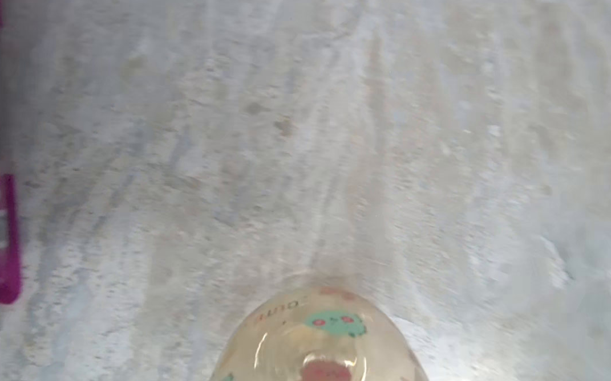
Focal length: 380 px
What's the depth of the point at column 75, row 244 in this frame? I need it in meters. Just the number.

0.153

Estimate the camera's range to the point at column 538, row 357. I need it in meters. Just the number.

0.173

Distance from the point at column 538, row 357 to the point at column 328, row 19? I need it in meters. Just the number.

0.171

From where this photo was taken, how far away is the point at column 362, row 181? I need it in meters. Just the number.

0.160

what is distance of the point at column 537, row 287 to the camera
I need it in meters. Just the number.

0.170

